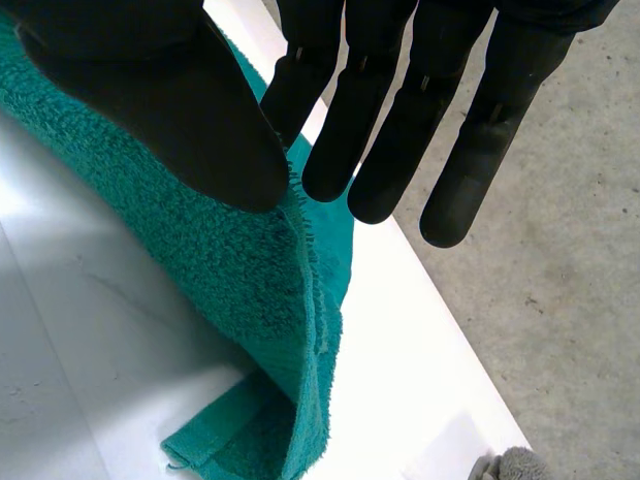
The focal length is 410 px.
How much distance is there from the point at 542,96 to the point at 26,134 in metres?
0.583

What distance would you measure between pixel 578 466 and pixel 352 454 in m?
0.506

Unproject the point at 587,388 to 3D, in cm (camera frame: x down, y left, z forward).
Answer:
(20.2, -36.5, 55.2)

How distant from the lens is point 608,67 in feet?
1.670

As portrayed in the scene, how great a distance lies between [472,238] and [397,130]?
50.2 centimetres

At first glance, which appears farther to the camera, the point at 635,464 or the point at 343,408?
the point at 635,464

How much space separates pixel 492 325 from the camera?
1.958ft

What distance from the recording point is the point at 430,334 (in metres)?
0.478

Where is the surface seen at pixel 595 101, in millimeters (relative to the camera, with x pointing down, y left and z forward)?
(-179, -355, 518)

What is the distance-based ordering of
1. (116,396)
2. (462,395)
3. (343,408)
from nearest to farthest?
(116,396), (343,408), (462,395)

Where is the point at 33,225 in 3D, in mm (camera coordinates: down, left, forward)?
(-6, 113, 158)

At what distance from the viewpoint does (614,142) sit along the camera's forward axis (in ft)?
1.685

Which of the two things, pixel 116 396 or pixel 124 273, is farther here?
pixel 124 273

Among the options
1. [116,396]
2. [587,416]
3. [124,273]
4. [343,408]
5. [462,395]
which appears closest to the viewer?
[116,396]

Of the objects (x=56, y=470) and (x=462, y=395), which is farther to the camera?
(x=462, y=395)

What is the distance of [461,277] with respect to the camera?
1.998 feet

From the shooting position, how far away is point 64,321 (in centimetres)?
14.9

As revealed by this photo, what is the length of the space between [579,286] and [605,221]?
92 mm

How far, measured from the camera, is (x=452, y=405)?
0.414 metres

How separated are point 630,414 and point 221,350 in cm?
59.2

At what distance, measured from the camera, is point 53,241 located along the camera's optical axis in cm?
16.2

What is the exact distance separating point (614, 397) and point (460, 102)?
45.4 centimetres

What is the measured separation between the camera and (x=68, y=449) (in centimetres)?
13.0
